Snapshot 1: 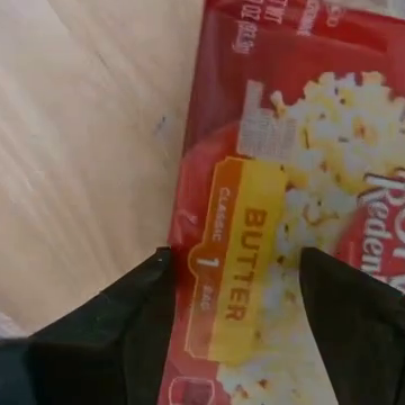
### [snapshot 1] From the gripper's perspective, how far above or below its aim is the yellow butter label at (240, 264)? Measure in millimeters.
3 mm up

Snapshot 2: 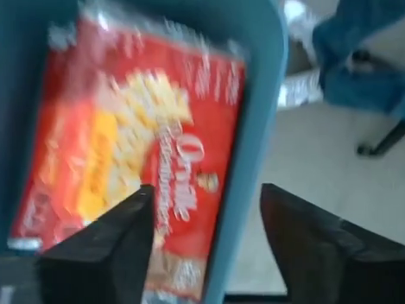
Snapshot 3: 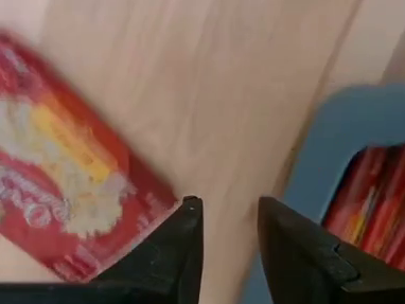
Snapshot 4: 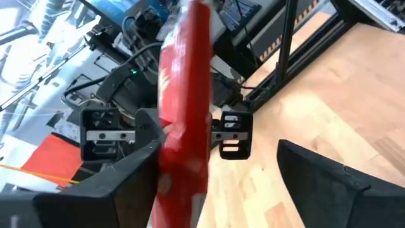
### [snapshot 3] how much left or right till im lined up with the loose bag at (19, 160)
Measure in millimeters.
131 mm left

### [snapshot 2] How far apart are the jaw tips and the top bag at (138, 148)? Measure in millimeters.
76 mm

